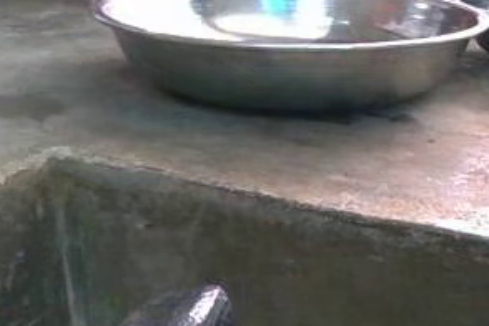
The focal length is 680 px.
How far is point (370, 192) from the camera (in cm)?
19.4
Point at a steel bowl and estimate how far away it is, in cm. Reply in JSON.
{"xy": [380, 55], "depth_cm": 22.6}
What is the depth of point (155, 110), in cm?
25.4
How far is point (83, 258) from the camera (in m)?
0.222
